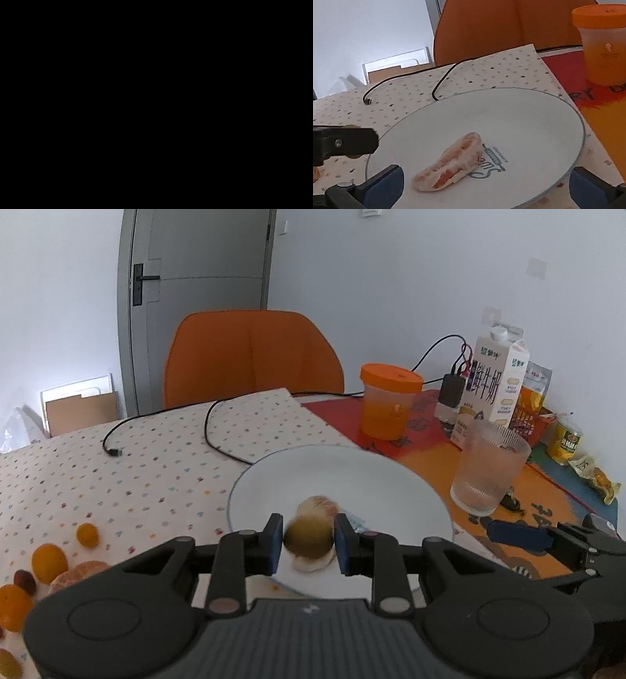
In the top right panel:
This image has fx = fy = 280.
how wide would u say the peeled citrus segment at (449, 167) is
2.9 cm

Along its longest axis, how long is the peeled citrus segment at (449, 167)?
7.6 cm

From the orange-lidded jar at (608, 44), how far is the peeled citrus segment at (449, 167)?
26.5 cm

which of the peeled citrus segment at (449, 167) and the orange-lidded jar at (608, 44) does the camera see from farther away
The orange-lidded jar

